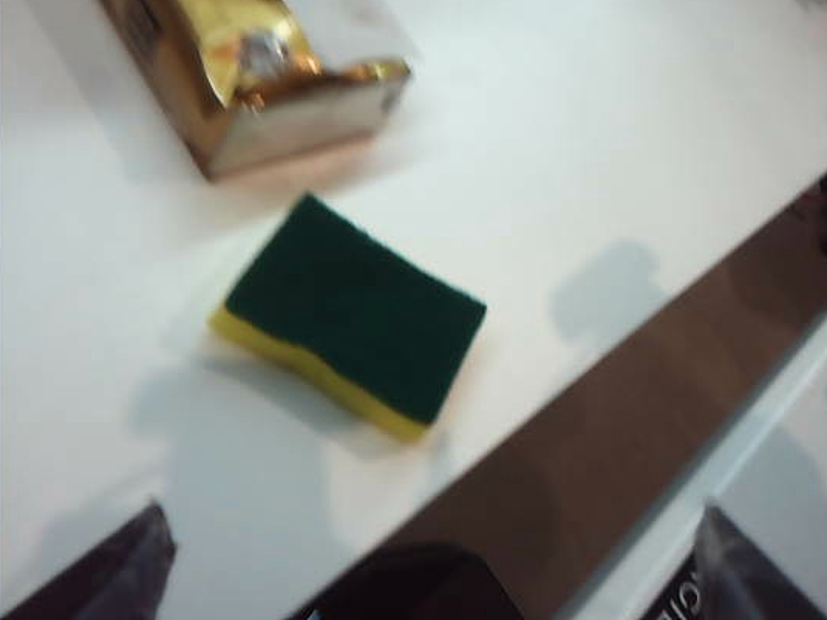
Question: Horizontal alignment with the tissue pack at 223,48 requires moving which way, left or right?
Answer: left

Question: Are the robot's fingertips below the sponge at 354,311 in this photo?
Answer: yes

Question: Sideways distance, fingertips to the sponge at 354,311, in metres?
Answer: 0.05 metres to the left

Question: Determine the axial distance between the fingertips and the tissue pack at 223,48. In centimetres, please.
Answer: 23 centimetres

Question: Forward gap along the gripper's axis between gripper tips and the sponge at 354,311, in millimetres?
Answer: 185 millimetres

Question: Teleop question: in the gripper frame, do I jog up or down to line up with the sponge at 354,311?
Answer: down

